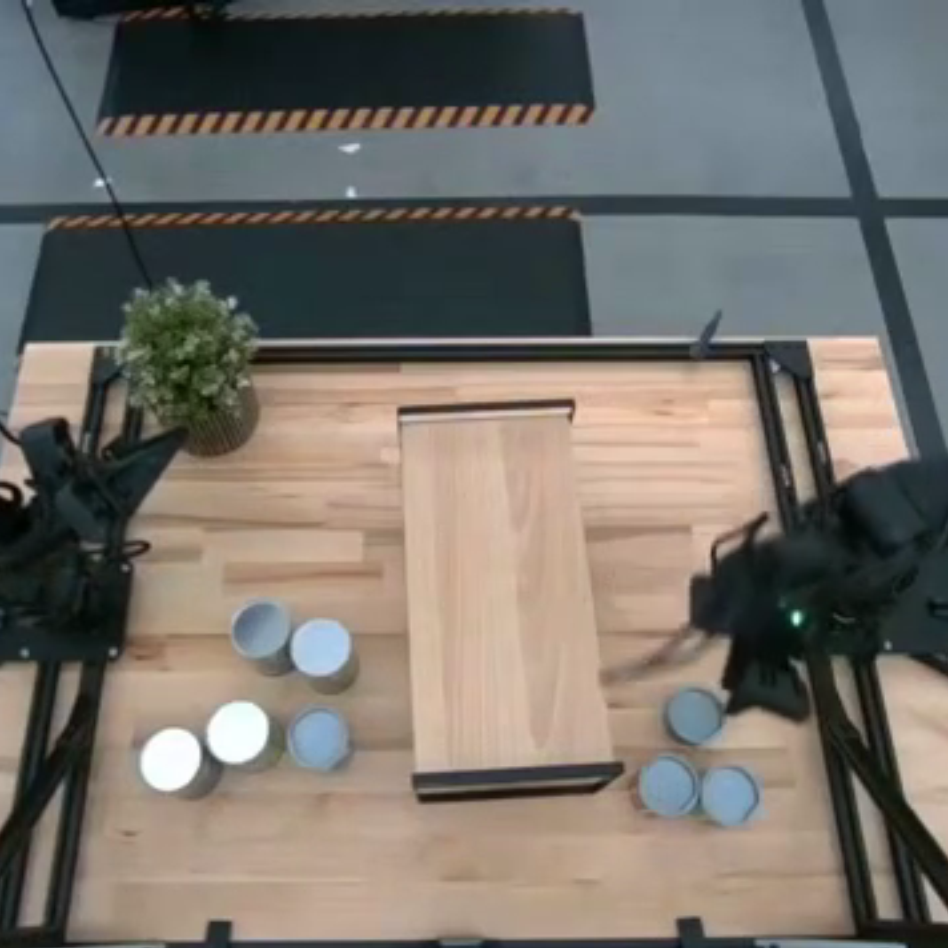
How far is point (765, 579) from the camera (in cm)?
66.4
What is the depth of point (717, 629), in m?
0.74
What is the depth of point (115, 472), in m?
0.75
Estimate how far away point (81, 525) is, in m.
0.71
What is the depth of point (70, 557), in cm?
92.9
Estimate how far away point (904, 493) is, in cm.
66.3
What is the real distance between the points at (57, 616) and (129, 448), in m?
0.23
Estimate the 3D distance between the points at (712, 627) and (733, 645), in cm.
9.8
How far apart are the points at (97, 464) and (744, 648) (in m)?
0.63
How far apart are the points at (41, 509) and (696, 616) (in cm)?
59.9
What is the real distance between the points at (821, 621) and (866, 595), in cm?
19.8
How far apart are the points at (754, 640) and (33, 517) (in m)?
0.66
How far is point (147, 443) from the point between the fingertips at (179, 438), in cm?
4.7
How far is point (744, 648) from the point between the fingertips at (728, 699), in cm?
5.3
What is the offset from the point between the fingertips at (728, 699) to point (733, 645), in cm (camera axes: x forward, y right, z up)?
-0.5, 0.4, 5.3
